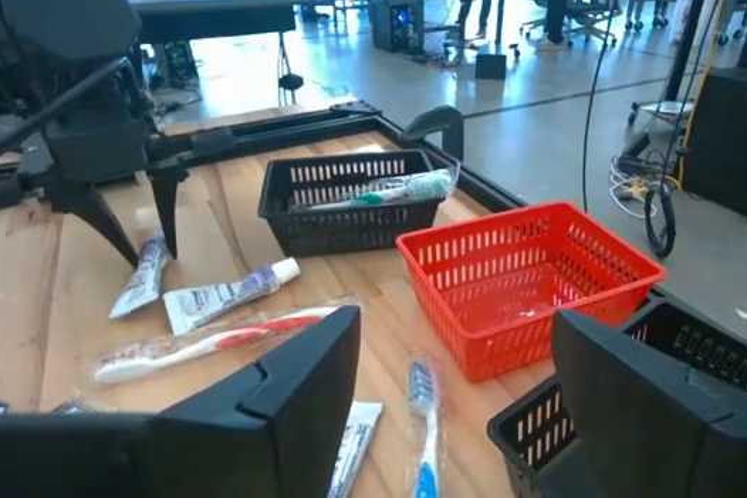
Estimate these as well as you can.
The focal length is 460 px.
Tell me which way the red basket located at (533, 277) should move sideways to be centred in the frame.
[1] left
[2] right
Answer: [1]
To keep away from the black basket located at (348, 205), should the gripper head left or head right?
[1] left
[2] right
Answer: [2]
